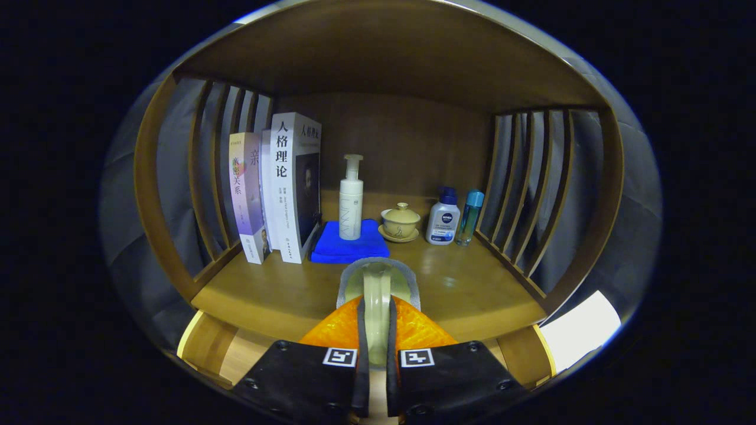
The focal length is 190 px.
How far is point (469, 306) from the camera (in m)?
0.229
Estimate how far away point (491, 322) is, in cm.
19.4
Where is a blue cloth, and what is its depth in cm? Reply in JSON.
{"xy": [337, 251], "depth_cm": 31.4}
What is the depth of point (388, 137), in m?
0.388
